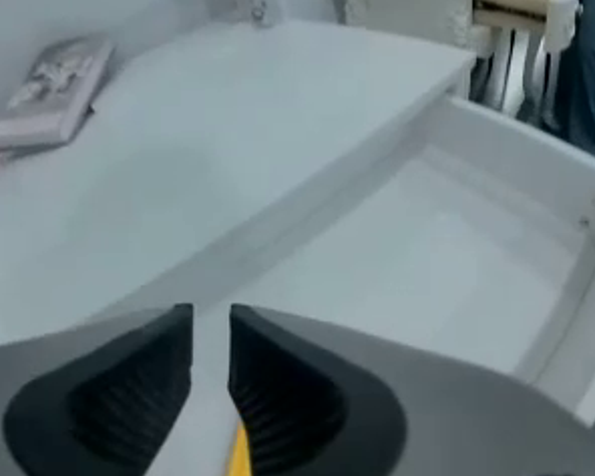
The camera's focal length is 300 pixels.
* **depth reading for the spot at column 7, row 296 (meters):** 0.209
* **the spot at column 195, row 231 depth (meters):** 0.230
* **range to the spot at column 411, row 155 (meters):** 0.421
* **the spot at column 27, row 155 observed depth (meters):** 0.364
* **the spot at column 288, row 434 distance from the spot at column 411, row 155 (meters):** 0.406
* **the spot at column 133, row 330 depth (meters):** 0.088
* **depth at the spot at column 328, row 139 (meters):** 0.270
* **sensor-to-spot at column 288, row 434 distance (meters):** 0.087
